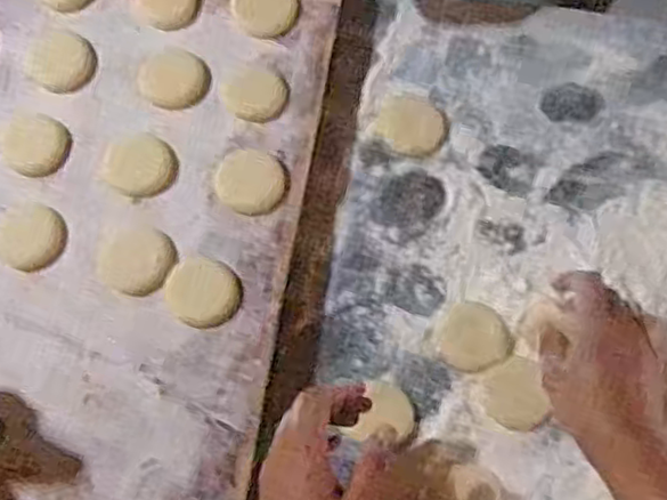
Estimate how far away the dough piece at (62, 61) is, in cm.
76.3
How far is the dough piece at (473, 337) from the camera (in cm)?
70.5
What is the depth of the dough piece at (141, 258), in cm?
70.3
